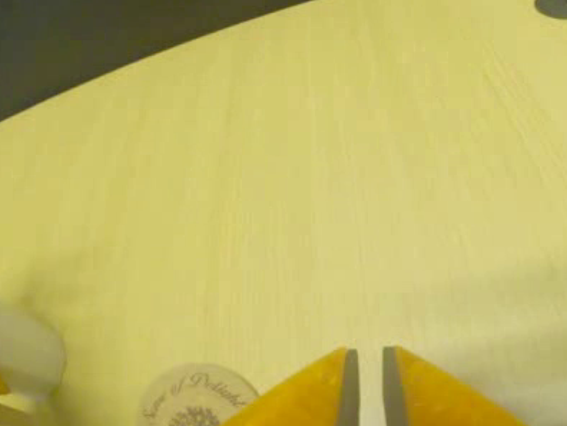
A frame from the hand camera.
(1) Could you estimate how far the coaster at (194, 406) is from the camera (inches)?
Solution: 10.3in
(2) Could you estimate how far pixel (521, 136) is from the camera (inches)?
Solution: 10.8in
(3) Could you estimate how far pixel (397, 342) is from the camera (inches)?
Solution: 9.3in
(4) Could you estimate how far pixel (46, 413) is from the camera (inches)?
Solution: 12.0in
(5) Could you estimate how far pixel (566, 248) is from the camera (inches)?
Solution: 8.7in
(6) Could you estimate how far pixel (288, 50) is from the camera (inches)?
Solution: 17.9in
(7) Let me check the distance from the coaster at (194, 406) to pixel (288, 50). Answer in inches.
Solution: 15.2in
